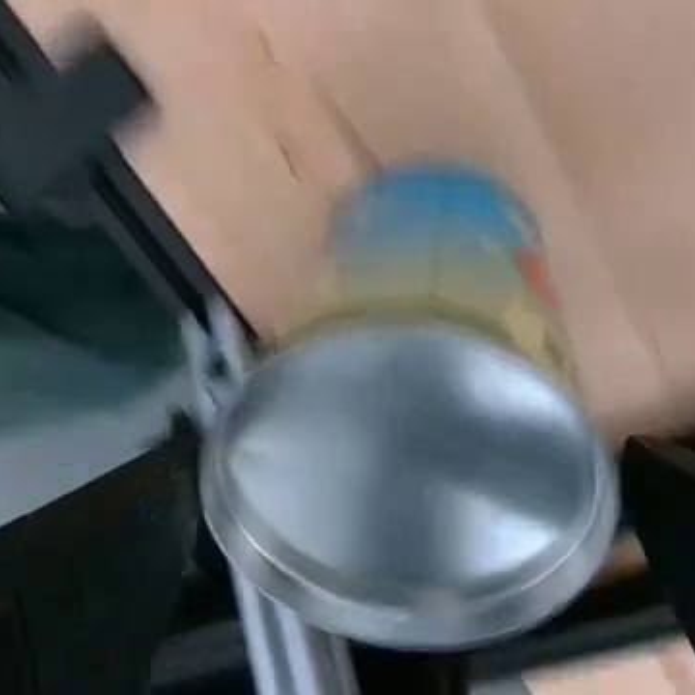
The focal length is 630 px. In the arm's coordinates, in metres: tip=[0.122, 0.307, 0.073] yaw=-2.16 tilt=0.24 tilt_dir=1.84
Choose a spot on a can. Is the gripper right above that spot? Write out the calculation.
Can: pixel (414, 481)
Spot straight below the gripper: (422, 459)
Gap right in the image ≈ -0.001 m
Gap up in the image ≈ 0.009 m (measured parallel to the ground, though from here the point appears below the landing spot)
Image right, in the arm's axes = (cos(yaw), sin(yaw)) = (cos(-2.16), sin(-2.16)) = (-0.556, -0.831)
Image up, in the arm's axes = (-sin(yaw), cos(yaw)) = (0.831, -0.556)
Move = gap right × image right + gap up × image up = -0.001 × (-0.556, -0.831) + 0.009 × (0.831, -0.556) = (0.008, -0.004) m
Target = tip + move = (0.122, 0.307) + (0.008, -0.004) = (0.130, 0.303) m
Length of the move = √(0.008² + (-0.004)²) = 0.009 m
Lined up (within 0.02 m)? 0.009 < 0.02, so yes
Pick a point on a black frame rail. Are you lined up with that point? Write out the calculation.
Black frame rail: pixel (149, 226)
Spot straight below the gripper: (422, 459)
Gap right in the image ≈ -0.086 m
Gap up in the image ≈ 0.010 m
Image right, in the arm's axes = (cos(yaw), sin(yaw)) = (cos(-2.16), sin(-2.16)) = (-0.556, -0.831)
Image up, in the arm's axes = (-sin(yaw), cos(yaw)) = (0.831, -0.556)
Move = gap right × image right + gap up × image up = -0.086 × (-0.556, -0.831) + 0.010 × (0.831, -0.556) = (0.056, 0.066) m
Target = tip + move = (0.122, 0.307) + (0.056, 0.066) = (0.178, 0.373) m
Length of the move = √(0.056² + 0.066²) = 0.087 m
Lined up (within 0.02 m)? 0.087 ≥ 0.02, so no
